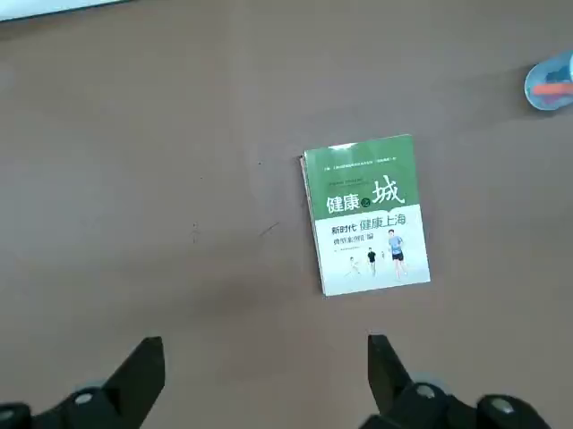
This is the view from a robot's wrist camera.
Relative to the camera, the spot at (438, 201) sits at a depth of 60 cm.
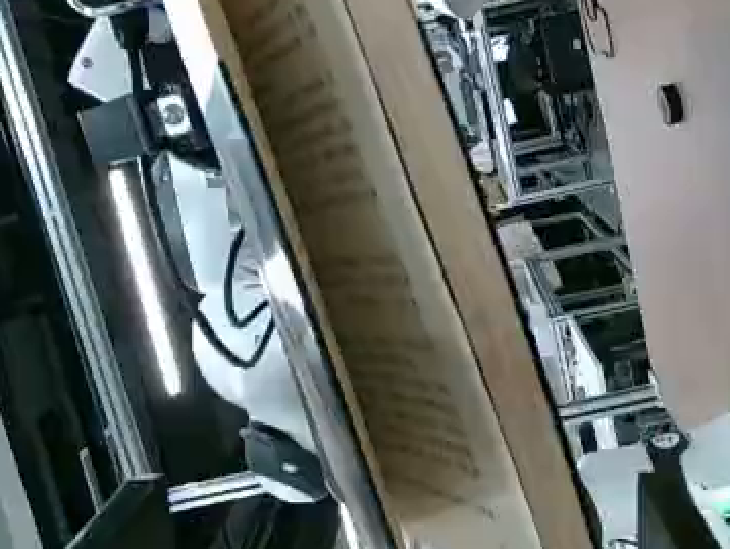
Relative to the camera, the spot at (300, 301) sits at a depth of 18 cm.
